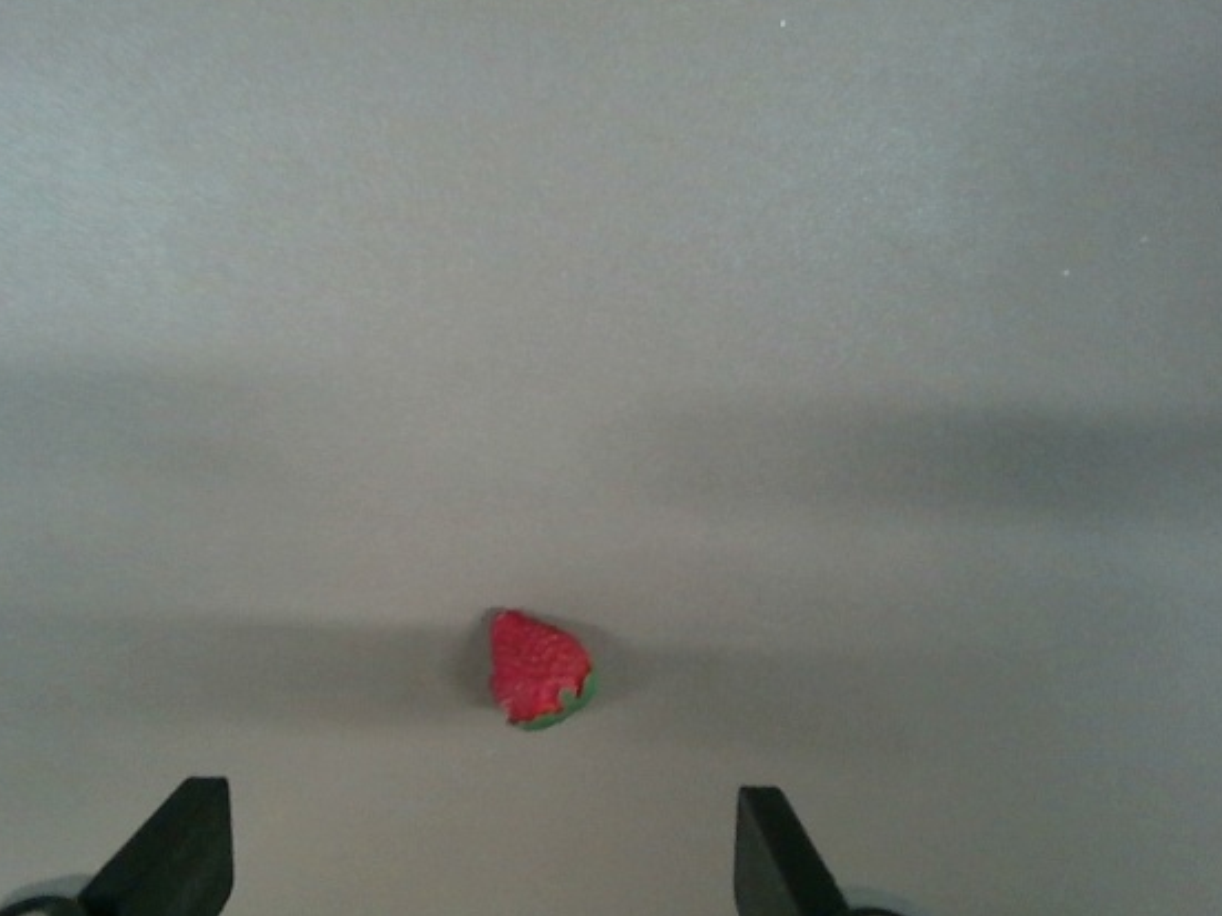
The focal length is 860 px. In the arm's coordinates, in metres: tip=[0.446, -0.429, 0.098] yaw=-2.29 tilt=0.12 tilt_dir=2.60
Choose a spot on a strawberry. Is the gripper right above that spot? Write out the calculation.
Strawberry: pixel (544, 682)
Spot straight below the gripper: (498, 655)
Gap right in the image ≈ 0.014 m
Gap up in the image ≈ -0.005 m
Image right, in the arm's axes = (cos(yaw), sin(yaw)) = (cos(-2.29), sin(-2.29)) = (-0.659, -0.752)
Image up, in the arm's axes = (-sin(yaw), cos(yaw)) = (0.752, -0.659)
Move = gap right · image right + gap up · image up = 0.014 · (-0.659, -0.752) + (-0.005) · (0.752, -0.659) = (-0.013, -0.007) m
Target = tip + move = (0.446, -0.429) + (-0.013, -0.007) = (0.433, -0.436) m
Length of the move = √((-0.013)² + (-0.007)²) = 0.015 m
Lined up (within 0.02 m)? 0.015 < 0.02, so yes
